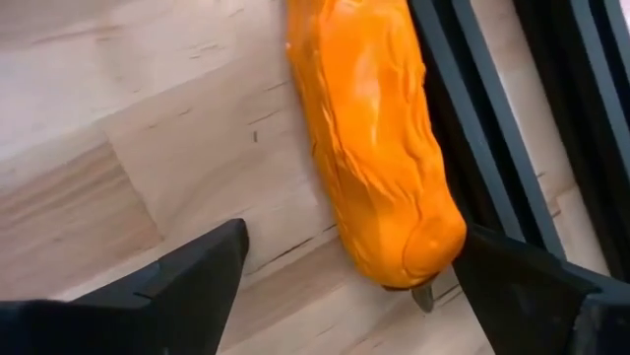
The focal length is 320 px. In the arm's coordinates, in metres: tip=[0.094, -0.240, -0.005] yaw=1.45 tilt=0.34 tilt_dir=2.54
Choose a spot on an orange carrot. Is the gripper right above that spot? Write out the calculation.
Orange carrot: at (379, 148)
Going straight down, the gripper lands at: (352, 233)
Offset right in the picture: about 0.003 m
Offset up in the picture: about 0.029 m
Picture right, in the arm's axes = (cos(yaw), sin(yaw)) = (cos(1.45), sin(1.45)) = (0.121, 0.993)
Picture up, in the arm's axes = (-sin(yaw), cos(yaw)) = (-0.993, 0.121)
Move = offset right * picture right + offset up * picture up = 0.003 * (0.121, 0.993) + 0.029 * (-0.993, 0.121) = (-0.028, 0.006) m
New position = tip + move = (0.094, -0.240) + (-0.028, 0.006) = (0.066, -0.234) m
Distance to move = sqrt((-0.028)^2 + 0.006^2) = 0.029 m
Lined up (within 0.02 m)? 0.029 >= 0.02, so no
